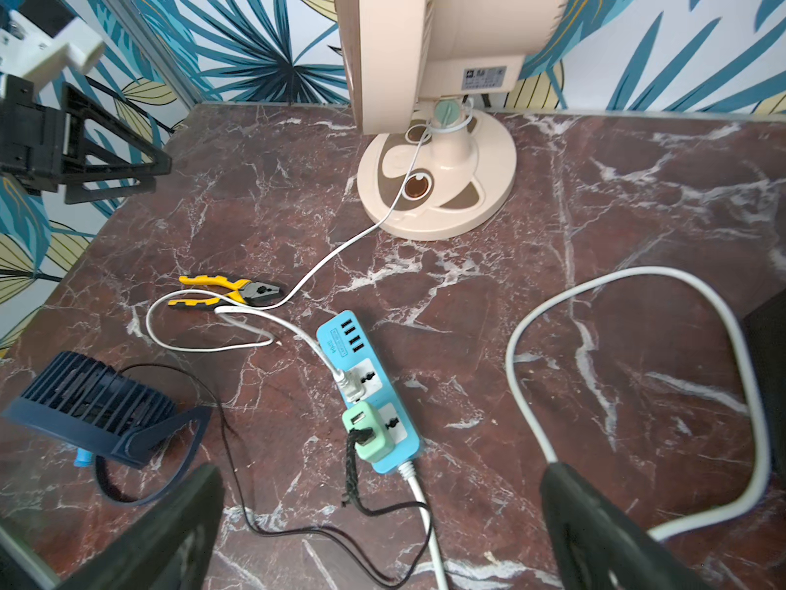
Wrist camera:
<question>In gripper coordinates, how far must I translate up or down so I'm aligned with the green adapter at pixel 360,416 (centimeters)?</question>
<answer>down: 12.3 centimeters</answer>
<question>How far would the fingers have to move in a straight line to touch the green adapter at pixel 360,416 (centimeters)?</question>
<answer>18.8 centimeters</answer>
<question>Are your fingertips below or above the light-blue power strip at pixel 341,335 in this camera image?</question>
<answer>below</answer>
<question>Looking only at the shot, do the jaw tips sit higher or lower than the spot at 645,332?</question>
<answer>lower</answer>
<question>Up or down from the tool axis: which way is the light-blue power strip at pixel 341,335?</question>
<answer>down</answer>
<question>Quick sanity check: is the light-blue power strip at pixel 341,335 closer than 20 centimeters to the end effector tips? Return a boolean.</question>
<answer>false</answer>
